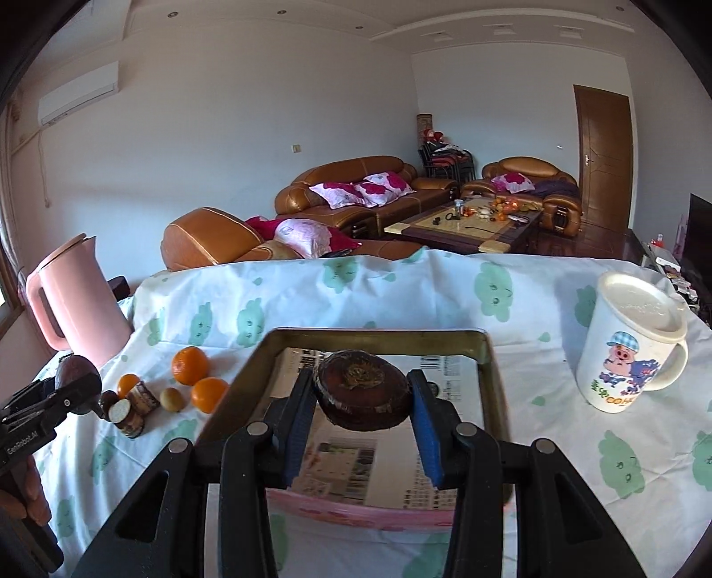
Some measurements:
If the image were wrongly displayed as its mirror image, which way would one look from the flat dark brown fruit seen at (362, 395) to find the small yellow-green fruit seen at (173, 399), left or right?
=> right
Suppose the small yellow-green fruit seen at (173, 399) and the flat dark brown fruit seen at (362, 395) trade spots. Would the small yellow-green fruit seen at (173, 399) then be the one farther right in the image?
=> yes
Of the two upright gridlines in a rule-of-thirds overlay, which one, left or right, is more distant from the white cloth seen at (490, 290)?
=> left
